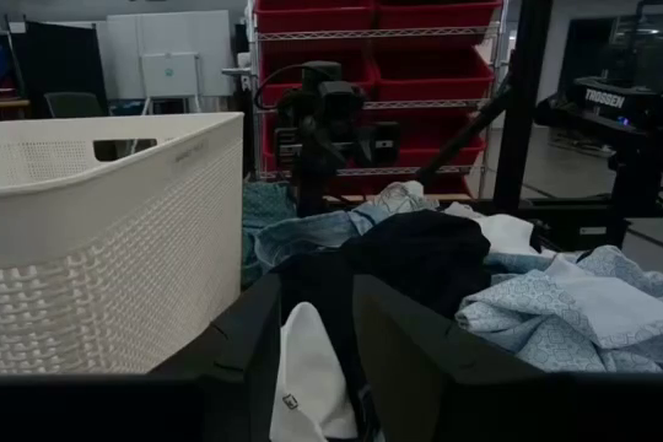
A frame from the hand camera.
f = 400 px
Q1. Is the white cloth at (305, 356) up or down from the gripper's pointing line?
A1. Down.

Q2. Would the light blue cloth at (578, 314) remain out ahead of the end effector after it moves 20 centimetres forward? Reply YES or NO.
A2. NO.

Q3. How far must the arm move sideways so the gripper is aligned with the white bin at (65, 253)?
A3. 3.4 inches to the left.

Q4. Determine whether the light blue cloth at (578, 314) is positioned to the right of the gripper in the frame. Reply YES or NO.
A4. YES.

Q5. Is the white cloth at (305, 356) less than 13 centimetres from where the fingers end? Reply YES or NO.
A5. NO.

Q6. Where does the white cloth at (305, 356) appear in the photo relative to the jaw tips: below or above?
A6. Below.

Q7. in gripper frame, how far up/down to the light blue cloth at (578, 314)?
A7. 2.6 inches down.

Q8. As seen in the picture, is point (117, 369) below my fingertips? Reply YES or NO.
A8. YES.

